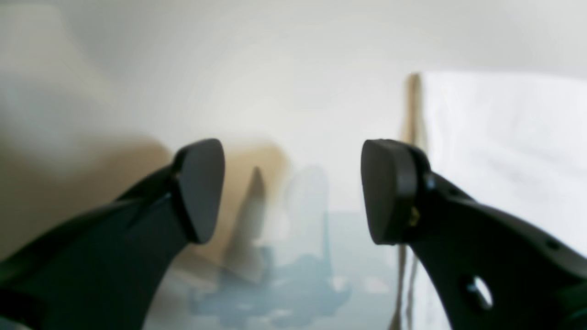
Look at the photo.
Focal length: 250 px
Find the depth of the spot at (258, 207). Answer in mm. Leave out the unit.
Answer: 179
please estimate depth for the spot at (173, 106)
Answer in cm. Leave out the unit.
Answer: 18.4
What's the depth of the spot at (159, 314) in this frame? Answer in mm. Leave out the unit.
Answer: 177
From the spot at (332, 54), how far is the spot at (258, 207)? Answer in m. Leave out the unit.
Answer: 0.124
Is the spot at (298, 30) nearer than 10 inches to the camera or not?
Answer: Yes
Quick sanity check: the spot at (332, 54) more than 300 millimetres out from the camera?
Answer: No
